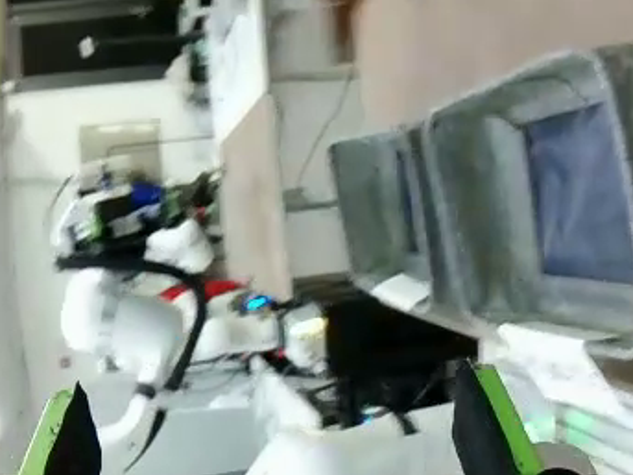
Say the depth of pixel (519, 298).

68.4cm

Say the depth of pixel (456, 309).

78.5cm

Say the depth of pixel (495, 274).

69.2cm

